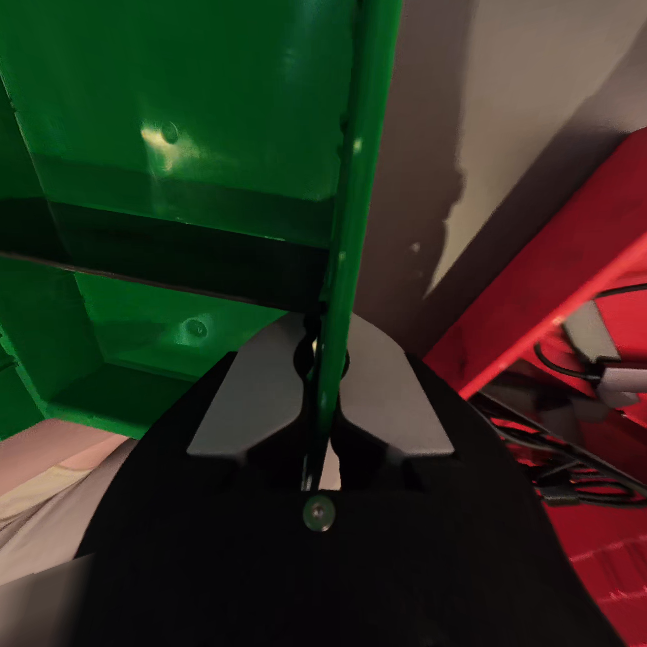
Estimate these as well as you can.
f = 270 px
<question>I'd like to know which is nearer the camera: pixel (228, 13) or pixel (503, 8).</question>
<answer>Pixel (228, 13)</answer>
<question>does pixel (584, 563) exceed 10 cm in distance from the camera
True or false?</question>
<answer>True</answer>
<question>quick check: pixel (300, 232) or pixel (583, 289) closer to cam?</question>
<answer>Pixel (583, 289)</answer>
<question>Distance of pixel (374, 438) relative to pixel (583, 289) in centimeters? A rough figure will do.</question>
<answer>10 cm</answer>
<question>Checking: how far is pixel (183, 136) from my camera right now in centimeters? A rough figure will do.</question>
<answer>14 cm</answer>
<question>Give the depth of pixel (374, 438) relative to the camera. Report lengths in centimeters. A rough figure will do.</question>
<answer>7 cm</answer>
